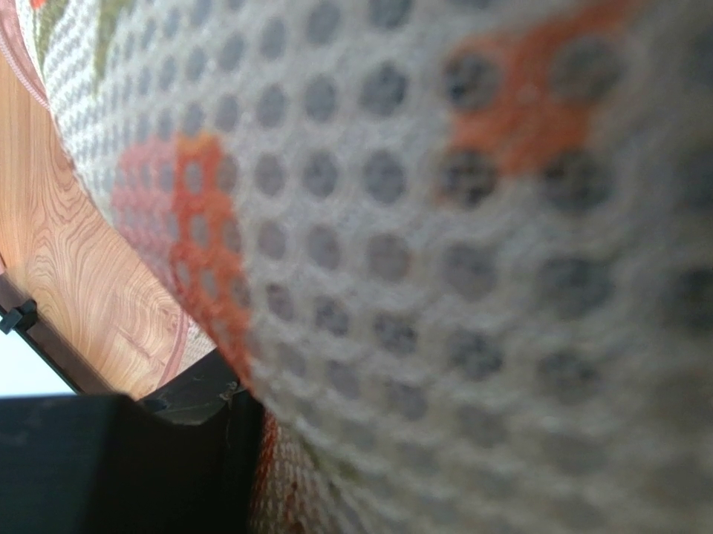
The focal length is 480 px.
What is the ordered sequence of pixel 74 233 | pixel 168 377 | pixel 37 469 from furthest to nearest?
pixel 168 377 > pixel 74 233 > pixel 37 469

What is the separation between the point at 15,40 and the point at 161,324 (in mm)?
177

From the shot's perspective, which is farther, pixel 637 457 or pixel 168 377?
pixel 168 377

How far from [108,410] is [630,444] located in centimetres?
3.7

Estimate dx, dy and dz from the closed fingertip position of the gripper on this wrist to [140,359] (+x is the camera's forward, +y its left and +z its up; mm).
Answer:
(220, 156, -58)

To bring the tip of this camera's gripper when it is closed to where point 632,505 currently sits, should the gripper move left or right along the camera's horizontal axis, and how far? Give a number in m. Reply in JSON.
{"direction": "right", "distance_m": 0.035}

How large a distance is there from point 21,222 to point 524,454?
1.319ft

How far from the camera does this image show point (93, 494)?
0.031 meters

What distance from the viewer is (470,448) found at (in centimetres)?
3.3

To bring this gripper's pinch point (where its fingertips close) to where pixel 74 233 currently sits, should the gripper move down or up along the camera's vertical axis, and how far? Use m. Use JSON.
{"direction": "up", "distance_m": 0.038}

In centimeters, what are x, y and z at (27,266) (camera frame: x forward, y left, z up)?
(39.2, 29.2, 0.0)

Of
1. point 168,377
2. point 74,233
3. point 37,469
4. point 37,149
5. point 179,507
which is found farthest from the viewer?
point 168,377

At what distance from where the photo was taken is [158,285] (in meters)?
0.270

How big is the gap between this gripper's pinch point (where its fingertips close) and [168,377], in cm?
25.4

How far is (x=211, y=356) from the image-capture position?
0.100m

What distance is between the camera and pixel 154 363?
0.355 metres

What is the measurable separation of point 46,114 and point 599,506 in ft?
0.899

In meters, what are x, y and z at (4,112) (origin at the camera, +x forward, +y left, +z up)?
(0.247, 0.198, 0.087)

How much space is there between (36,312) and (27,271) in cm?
8.2

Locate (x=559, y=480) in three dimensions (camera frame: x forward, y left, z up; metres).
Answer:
(0.034, -0.014, -0.015)

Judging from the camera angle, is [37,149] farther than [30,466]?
Yes

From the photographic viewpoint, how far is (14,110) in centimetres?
23.8

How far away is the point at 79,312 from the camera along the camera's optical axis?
0.387 meters

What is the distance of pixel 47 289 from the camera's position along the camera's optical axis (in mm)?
398

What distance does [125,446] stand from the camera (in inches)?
1.43
